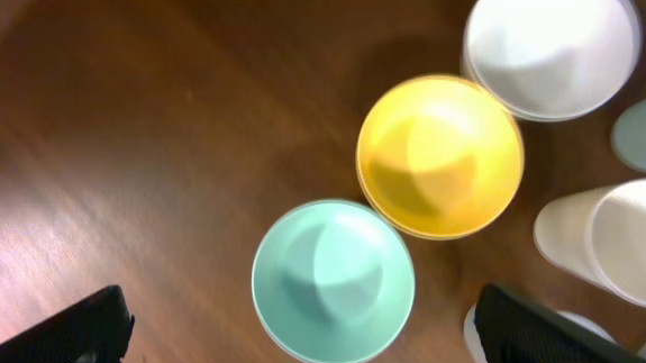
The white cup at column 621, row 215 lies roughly 264 mm from the fingertips.
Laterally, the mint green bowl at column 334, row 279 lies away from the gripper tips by 23 mm to the right.
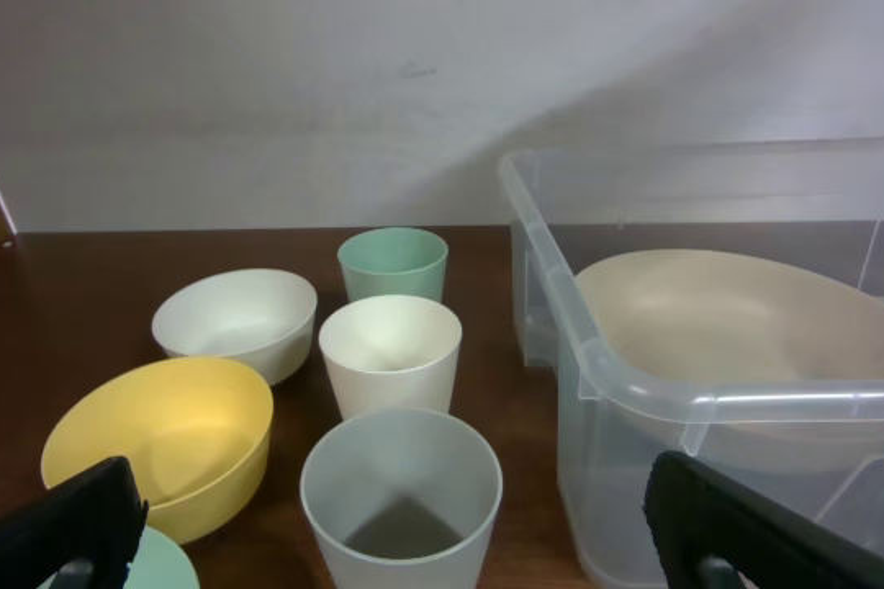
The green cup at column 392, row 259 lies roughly 321 mm from the fingertips.
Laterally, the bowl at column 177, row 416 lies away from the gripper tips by 144 mm to the left.
